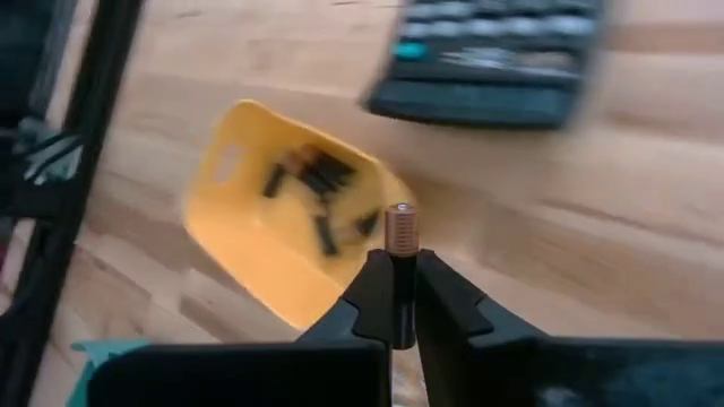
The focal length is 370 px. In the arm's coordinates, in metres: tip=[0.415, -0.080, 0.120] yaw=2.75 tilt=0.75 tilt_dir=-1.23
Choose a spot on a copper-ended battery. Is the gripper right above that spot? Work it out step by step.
Copper-ended battery: at (399, 232)
Spot straight below the gripper: (498, 269)
Gap right in the picture ≈ 0.005 m (as if seen from straight overhead; perspective puts the point's pixel left of the landing spot)
Gap up in the picture ≈ 0.010 m
Picture right, in the arm's axes = (cos(yaw), sin(yaw)) = (cos(2.75), sin(2.75)) = (-0.924, 0.382)
Picture up, in the arm's axes = (-sin(yaw), cos(yaw)) = (-0.382, -0.924)
Move = gap right × picture right + gap up × picture up = 0.005 × (-0.924, 0.382) + 0.010 × (-0.382, -0.924) = (-0.008, -0.007) m
Goal = tip + move = (0.415, -0.080) + (-0.008, -0.007) = (0.407, -0.087) m
Distance to move = √((-0.008)² + (-0.007)²) = 0.011 m
Lined up (within 0.02 m)? 0.011 < 0.02, so yes
